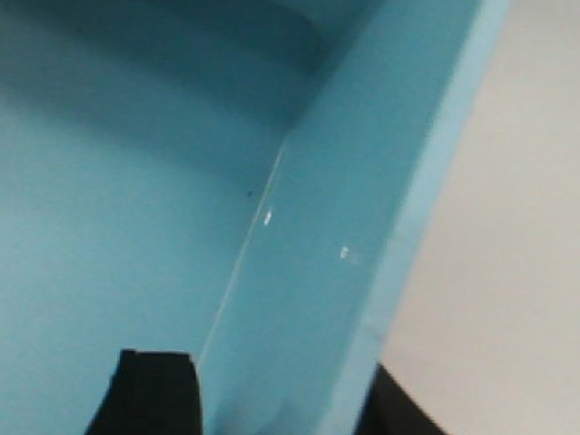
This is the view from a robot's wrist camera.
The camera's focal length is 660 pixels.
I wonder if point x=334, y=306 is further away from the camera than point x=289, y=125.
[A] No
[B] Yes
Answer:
[A] No
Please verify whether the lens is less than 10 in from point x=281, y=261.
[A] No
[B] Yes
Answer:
[B] Yes
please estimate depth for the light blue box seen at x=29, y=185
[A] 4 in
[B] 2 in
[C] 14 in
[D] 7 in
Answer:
[D] 7 in
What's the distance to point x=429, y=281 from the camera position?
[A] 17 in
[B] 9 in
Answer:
[B] 9 in
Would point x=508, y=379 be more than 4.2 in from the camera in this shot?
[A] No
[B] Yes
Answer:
[B] Yes
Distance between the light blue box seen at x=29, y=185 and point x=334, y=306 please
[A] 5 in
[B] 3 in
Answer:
[A] 5 in
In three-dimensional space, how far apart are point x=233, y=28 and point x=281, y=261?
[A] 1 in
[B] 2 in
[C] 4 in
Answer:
[C] 4 in
